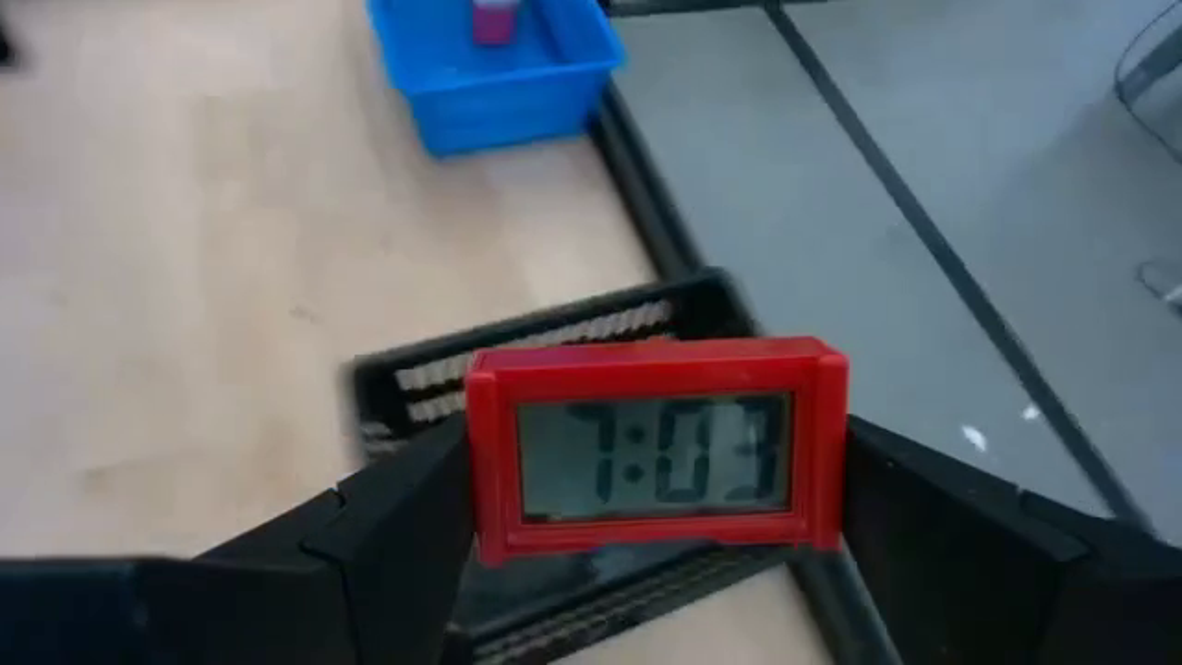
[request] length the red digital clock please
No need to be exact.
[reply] 6 centimetres
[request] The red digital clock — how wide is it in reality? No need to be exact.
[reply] 3 centimetres
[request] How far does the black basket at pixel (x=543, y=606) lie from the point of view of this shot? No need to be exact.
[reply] 20 centimetres
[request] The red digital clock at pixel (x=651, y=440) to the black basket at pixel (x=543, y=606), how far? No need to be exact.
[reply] 14 centimetres
